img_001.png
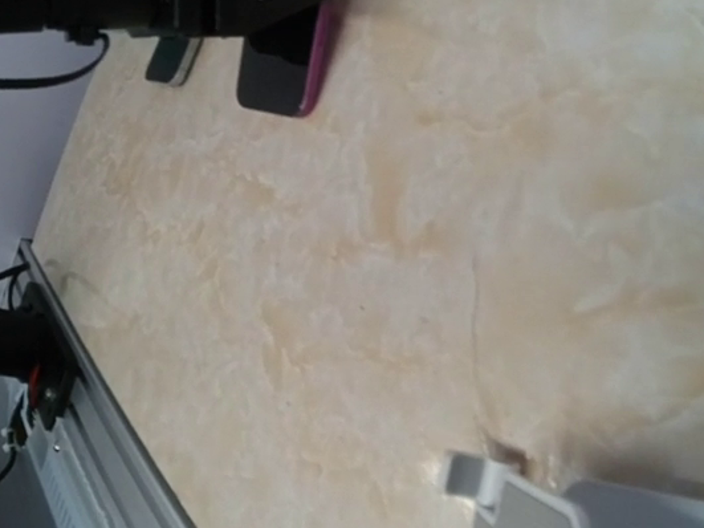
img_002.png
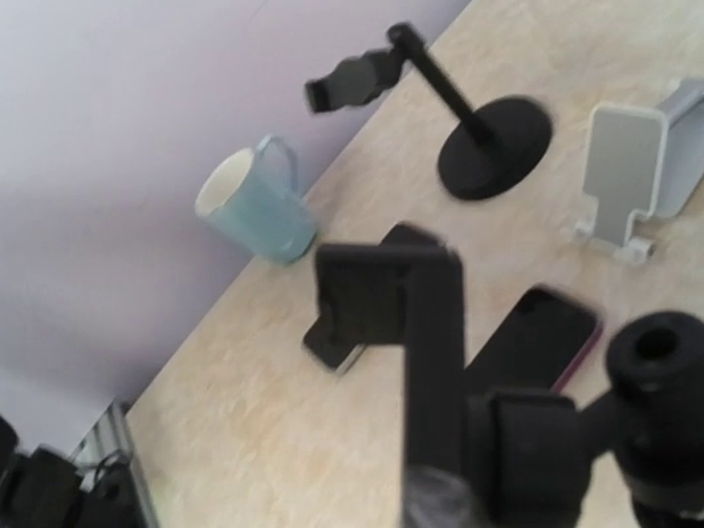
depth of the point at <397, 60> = 465mm
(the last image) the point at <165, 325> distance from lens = 818mm
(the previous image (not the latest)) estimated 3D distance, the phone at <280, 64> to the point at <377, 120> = 94mm
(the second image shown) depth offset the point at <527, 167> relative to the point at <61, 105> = -130mm
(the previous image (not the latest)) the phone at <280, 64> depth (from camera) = 388mm
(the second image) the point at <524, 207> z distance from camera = 533mm
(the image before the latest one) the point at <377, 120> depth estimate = 327mm
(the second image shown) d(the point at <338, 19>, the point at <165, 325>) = 431mm
